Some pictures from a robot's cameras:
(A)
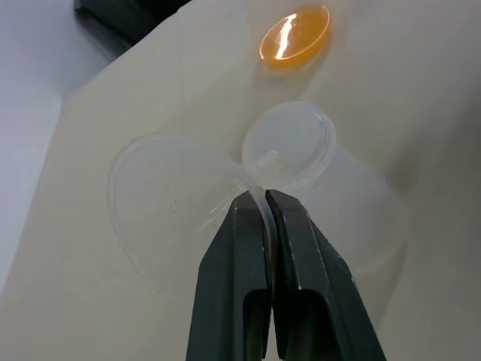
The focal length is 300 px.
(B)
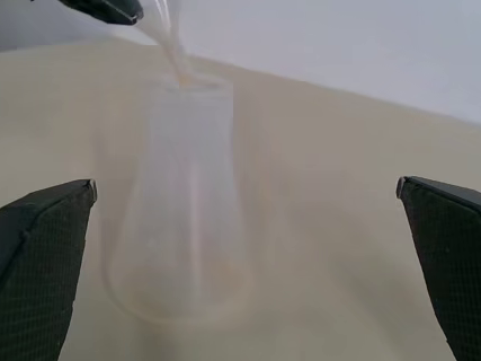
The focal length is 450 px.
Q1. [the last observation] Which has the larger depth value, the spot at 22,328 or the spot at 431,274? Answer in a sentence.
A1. For the spot at 22,328 versus the spot at 431,274, the deeper object is the spot at 431,274.

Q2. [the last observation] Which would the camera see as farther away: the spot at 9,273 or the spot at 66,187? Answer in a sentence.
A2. Depth comparison of the spot at 9,273 and the spot at 66,187: the farther is the spot at 66,187.

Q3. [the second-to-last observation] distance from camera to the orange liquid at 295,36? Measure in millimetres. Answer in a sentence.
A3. From where the picture was taken, the orange liquid at 295,36 is about 314 millimeters away.

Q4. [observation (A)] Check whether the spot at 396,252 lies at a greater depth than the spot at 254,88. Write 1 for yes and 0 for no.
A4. 0

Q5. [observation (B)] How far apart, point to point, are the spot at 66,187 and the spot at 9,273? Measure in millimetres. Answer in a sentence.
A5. The spot at 66,187 and the spot at 9,273 sit about 37 millimeters from each other.

